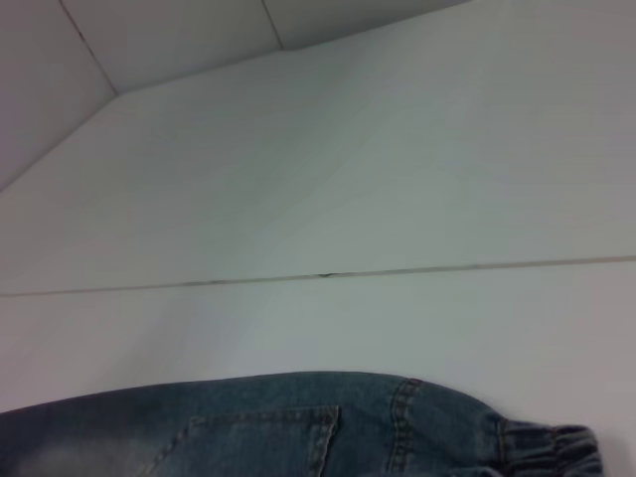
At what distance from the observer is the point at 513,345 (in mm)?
353

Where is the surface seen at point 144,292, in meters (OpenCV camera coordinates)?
(-0.167, 0.049, 0.562)

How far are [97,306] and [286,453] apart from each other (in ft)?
1.054

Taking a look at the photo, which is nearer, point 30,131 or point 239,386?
point 239,386

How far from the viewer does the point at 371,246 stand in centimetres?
48.5

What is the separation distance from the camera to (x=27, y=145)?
1036 millimetres

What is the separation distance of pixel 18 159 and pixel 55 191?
0.598ft

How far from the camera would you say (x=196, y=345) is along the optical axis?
46.7cm

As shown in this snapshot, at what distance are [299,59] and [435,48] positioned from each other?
0.267 meters

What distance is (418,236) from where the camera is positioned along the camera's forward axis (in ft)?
1.551

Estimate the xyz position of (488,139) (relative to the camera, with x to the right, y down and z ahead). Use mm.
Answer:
(150, -92, 551)

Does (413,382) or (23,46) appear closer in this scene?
(413,382)

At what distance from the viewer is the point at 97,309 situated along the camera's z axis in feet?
1.865

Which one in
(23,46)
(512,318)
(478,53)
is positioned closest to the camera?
(512,318)

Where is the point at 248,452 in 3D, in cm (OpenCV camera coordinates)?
(-4.1, 11.7, 33.4)

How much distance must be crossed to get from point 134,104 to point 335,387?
0.916m

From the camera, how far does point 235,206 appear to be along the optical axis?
63.5 centimetres

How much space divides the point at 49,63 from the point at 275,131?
555mm

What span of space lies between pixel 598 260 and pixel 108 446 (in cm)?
33.3

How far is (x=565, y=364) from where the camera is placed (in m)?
0.330

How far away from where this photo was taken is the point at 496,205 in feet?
1.534

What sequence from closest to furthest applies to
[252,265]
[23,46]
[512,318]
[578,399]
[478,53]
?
[578,399] → [512,318] → [252,265] → [478,53] → [23,46]

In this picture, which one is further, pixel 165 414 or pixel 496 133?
pixel 496 133
